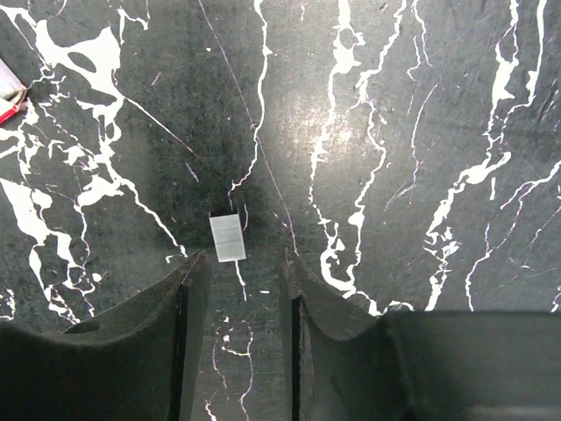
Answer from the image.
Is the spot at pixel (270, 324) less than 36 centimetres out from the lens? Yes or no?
Yes.
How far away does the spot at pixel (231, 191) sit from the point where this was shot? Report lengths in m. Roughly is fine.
0.16 metres.
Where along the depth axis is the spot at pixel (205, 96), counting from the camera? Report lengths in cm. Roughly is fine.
14 centimetres.
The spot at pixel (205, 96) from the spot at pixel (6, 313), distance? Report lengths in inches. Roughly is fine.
6 inches.
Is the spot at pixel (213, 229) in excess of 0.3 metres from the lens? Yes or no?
No.
